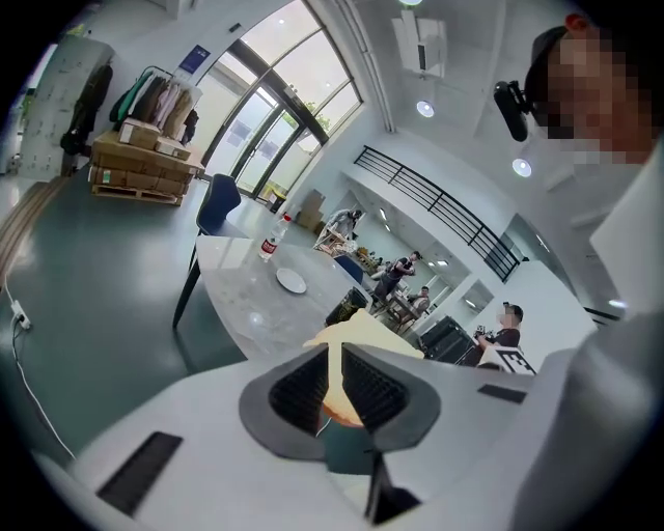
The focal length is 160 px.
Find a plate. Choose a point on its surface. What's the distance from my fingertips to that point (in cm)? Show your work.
Where the fingertips would meet: at (343, 338), depth ≈ 11.0 cm
Plate: at (288, 279), depth ≈ 68.3 cm
Ahead = object depth − fingertip depth = 68.3 − 11.0 = 57.3 cm
Right of the fingertips ≈ -20.3 cm
Down from the fingertips ≈ 0.6 cm
Distance = √(ahead² + right² + down²) = √(57.3² + (-20.3)² + 0.6²) = 60.8 cm
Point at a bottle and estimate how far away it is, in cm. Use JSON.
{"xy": [268, 248], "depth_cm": 66.4}
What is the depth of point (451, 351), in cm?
240.8
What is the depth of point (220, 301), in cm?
37.4
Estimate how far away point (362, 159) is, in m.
4.792
